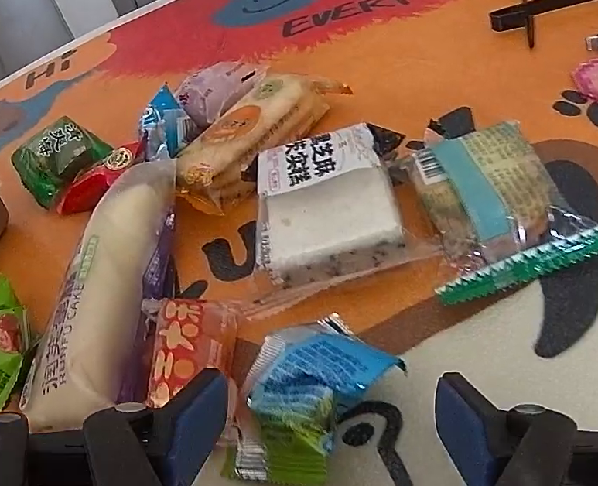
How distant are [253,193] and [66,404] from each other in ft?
0.436

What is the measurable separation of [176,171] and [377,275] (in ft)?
0.352

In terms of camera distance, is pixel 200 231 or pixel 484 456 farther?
pixel 200 231

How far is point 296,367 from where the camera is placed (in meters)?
0.160

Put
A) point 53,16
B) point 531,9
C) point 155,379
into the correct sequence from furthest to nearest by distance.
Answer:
point 53,16, point 531,9, point 155,379

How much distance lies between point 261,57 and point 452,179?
20.9cm

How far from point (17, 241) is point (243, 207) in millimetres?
141

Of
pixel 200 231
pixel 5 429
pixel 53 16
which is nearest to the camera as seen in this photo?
pixel 5 429

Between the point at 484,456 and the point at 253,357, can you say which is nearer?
the point at 484,456

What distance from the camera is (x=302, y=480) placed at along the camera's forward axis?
15.0 cm

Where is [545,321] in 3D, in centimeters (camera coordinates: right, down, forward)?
(8.1, 2.6, 17.8)

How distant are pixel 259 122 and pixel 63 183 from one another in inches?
5.04

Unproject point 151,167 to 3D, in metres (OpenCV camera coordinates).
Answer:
(-0.065, -0.033, 0.247)

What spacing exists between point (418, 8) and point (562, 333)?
0.266 metres

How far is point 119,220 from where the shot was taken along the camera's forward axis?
228 millimetres

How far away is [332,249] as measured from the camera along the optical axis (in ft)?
0.661

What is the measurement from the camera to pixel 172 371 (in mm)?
177

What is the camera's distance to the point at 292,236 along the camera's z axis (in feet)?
0.681

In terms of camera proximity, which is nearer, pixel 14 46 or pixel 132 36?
pixel 132 36

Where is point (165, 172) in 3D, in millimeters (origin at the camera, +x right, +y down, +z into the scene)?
(-59, -31, 247)

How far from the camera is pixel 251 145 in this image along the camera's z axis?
258mm

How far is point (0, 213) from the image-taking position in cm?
30.6

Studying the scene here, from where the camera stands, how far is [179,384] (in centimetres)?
17.4
